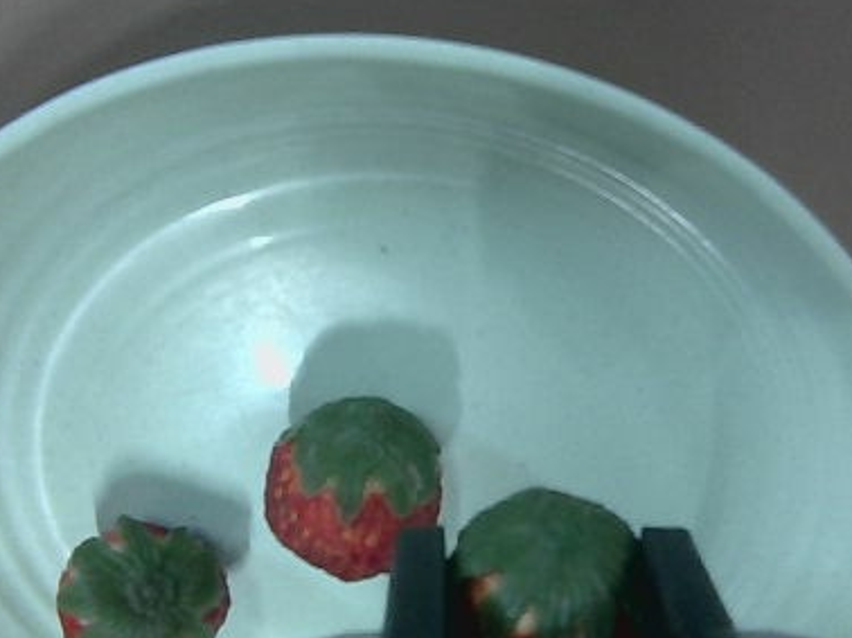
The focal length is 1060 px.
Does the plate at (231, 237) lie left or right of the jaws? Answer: Left.
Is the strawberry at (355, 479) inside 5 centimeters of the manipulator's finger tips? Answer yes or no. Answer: Yes.
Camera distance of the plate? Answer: 17.4 centimeters.
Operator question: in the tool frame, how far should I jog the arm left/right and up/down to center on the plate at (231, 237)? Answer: 5.2 centimeters left, 5.0 centimeters up.
